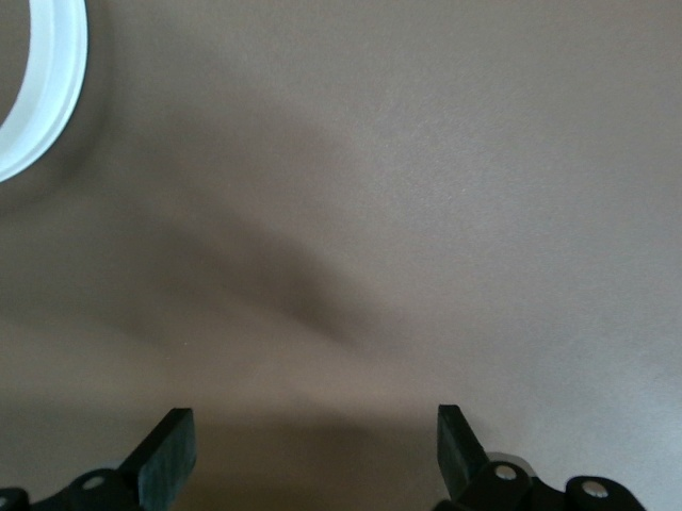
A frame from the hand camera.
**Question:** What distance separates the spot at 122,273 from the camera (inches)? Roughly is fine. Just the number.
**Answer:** 8

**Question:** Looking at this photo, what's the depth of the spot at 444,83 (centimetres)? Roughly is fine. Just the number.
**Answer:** 19

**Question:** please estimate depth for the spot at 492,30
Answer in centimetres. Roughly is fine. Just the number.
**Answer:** 18

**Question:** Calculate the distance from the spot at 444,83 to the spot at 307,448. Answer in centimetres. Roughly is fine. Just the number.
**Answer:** 21

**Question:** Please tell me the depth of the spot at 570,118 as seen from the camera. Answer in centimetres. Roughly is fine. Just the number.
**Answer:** 20

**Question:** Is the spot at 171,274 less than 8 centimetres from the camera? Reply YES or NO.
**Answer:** NO.

